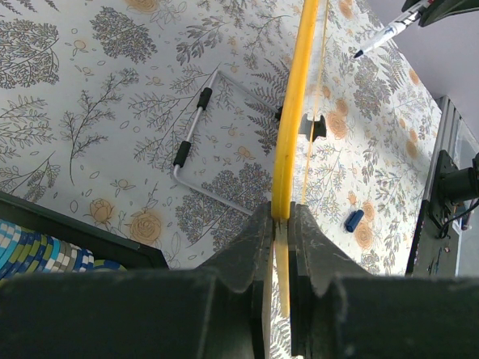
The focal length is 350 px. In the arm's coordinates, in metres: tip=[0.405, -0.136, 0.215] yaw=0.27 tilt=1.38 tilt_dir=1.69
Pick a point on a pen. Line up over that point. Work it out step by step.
Pen: pixel (409, 17)
Where the gripper would land: (158, 263)
Offset right in the image: about 0.087 m
Offset up in the image: about 0.156 m
Image right, in the arm's axes = (cos(yaw), sin(yaw)) = (cos(0.27), sin(0.27)) = (0.964, 0.267)
Image up, in the arm's axes = (-sin(yaw), cos(yaw)) = (-0.267, 0.964)
Move = offset right * image right + offset up * image up = 0.087 * (0.964, 0.267) + 0.156 * (-0.267, 0.964) = (0.042, 0.174) m
New position = tip + move = (0.405, -0.136) + (0.042, 0.174) = (0.447, 0.038) m
Length of the move = sqrt(0.042^2 + 0.174^2) = 0.179 m
Lined up before moving (within 0.02 m)? 0.179 >= 0.02, so no
